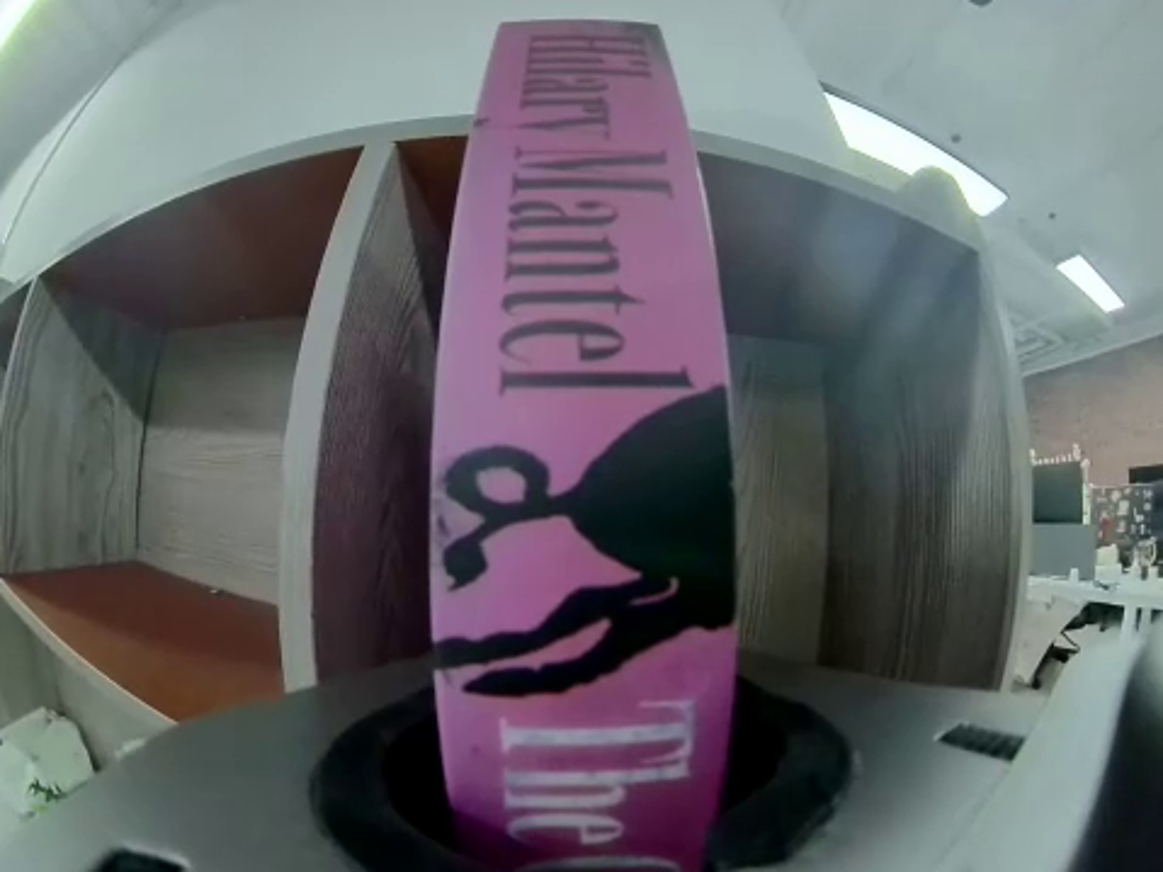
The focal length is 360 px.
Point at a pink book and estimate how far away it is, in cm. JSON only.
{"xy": [586, 438], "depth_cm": 5.9}
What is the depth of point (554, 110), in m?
0.068
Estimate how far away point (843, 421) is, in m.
0.212
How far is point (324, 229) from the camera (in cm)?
13.3
